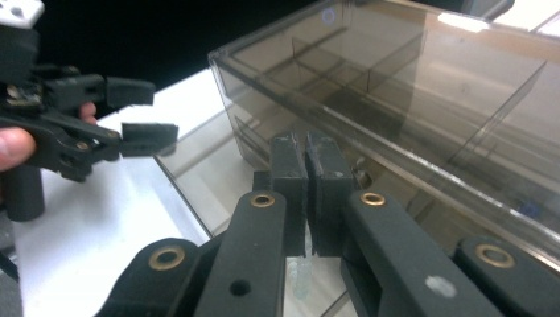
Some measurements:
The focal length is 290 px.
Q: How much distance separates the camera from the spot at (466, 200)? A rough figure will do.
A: 97 mm
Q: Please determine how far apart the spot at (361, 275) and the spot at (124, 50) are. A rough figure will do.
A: 733 mm
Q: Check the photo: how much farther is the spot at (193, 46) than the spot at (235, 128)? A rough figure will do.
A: 523 mm
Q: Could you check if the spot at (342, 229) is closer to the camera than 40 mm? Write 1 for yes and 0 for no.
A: 0
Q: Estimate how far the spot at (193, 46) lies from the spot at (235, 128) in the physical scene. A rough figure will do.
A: 618 mm
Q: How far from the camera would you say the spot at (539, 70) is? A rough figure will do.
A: 156 mm
